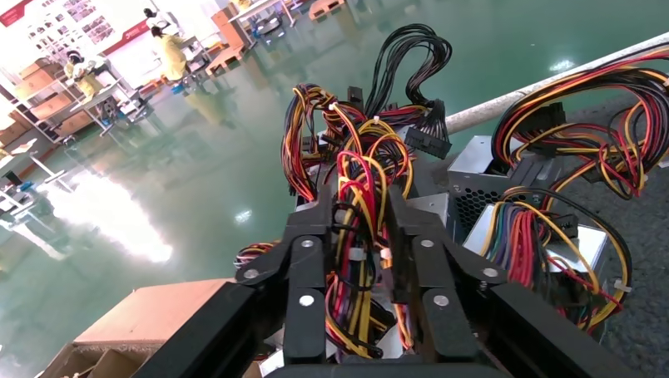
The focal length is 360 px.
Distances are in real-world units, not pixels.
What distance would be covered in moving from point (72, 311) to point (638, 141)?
11.167 feet

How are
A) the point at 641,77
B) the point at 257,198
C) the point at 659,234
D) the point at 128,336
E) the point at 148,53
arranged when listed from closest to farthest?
the point at 641,77 → the point at 659,234 → the point at 128,336 → the point at 257,198 → the point at 148,53

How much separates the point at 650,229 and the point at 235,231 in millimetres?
2451

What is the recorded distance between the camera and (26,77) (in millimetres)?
6312

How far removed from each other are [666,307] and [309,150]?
0.373m

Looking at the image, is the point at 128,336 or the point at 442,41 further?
the point at 128,336

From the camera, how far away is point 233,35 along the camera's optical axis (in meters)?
6.659

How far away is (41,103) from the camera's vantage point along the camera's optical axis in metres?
6.526

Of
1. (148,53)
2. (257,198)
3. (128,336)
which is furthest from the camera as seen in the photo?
(148,53)

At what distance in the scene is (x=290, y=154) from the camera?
39.2cm

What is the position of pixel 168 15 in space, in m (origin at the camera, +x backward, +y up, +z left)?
(-6.342, 3.041, 2.903)

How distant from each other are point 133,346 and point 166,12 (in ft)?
23.622

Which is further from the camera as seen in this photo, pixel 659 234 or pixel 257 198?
pixel 257 198

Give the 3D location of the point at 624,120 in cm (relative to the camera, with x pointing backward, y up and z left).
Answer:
(-25.9, 4.9, -20.9)

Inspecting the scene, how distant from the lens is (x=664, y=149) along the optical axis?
23.7 centimetres

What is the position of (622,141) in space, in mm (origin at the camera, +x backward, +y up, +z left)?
(-257, 34, -206)

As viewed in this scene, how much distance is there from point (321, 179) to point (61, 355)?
20.73 inches

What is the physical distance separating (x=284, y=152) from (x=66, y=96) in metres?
8.060

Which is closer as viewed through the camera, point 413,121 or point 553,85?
point 553,85

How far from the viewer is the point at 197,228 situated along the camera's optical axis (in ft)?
9.373

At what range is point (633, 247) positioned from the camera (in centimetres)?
36.8

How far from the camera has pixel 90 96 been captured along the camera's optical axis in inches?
265.55

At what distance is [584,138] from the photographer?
300mm
